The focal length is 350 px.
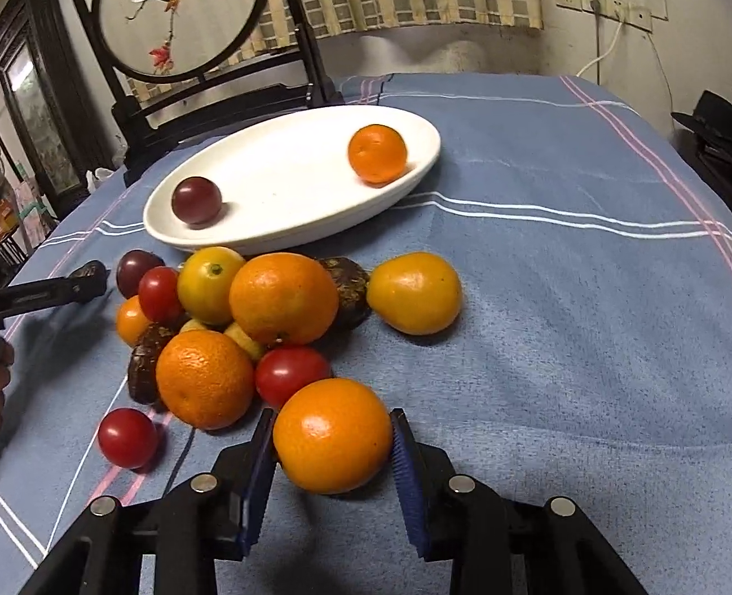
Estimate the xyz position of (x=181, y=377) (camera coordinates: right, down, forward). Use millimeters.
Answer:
(-72, 30, 119)

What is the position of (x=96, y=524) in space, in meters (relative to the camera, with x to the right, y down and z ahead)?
(-0.058, 0.048, 0.045)

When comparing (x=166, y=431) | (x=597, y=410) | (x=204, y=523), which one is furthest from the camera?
(x=166, y=431)

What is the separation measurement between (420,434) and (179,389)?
96mm

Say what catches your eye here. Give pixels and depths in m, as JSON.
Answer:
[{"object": "small orange", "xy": [377, 152], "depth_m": 0.243}, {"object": "white oval dish", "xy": [276, 228], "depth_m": 0.181}, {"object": "blue striped tablecloth", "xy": [586, 341], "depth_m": 0.138}, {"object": "dark plum", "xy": [195, 201], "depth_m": 0.235}]

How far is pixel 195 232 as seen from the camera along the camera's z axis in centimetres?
24.8

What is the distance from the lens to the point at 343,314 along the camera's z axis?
0.534 ft

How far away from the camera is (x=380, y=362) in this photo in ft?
0.495

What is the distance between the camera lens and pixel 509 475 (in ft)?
0.344

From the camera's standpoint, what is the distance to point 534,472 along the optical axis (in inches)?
4.05

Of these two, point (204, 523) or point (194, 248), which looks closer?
point (204, 523)

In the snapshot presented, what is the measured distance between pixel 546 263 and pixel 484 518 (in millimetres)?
153

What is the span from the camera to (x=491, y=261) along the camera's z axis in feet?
0.602

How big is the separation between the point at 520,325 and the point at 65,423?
10.66 inches

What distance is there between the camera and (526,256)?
182mm

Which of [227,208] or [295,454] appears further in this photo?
[227,208]

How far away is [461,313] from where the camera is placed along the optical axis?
16.3cm

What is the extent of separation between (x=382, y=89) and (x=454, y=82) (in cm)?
12.1
